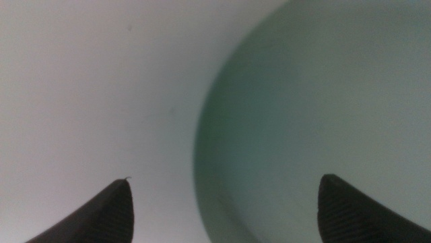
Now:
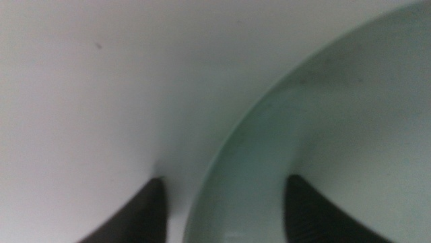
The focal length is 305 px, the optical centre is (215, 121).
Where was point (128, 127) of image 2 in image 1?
[155, 84]
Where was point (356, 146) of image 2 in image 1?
[320, 96]
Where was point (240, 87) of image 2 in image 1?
[230, 53]
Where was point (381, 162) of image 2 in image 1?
[341, 109]
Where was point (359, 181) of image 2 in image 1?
[325, 124]
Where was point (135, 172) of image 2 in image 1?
[160, 117]
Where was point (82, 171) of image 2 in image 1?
[125, 116]
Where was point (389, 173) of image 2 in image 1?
[349, 118]
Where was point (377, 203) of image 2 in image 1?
[342, 143]
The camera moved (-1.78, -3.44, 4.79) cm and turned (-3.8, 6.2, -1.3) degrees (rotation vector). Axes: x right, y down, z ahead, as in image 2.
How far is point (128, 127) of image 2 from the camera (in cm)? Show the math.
Match in image 1: (155, 84)
Lens distortion: small
With the camera's turn undone = (155, 84) rotated by (3.8, -6.2, 1.3) degrees = (120, 60)
Parallax in y = 60 − 127 = -67 px
Pixels from centre = 60 − 121 = -61 px
Depth = (focal length × move down − pixels from centre × move ahead) / parallax = (305 × (-3.44) − (-61) × 4.79) / (-67) = (-1049.2 − (-292.19)) / (-67) = -757.01 / (-67) = 11.3 cm
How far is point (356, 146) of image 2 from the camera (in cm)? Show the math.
Match in image 1: (320, 96)
Lens distortion: small
With the camera's turn undone = (320, 96) rotated by (3.8, -6.2, 1.3) degrees = (286, 79)
Parallax in x = 286 − 356 = -70 px
Pixels from centre = 286 − 215 = 71 px
Depth = (focal length × move right − pixels from centre × move ahead) / parallax = (305 × (-1.78) − 71 × 4.79) / (-70) = (-542.9 − 340.09) / (-70) = -882.99 / (-70) = 12.6 cm
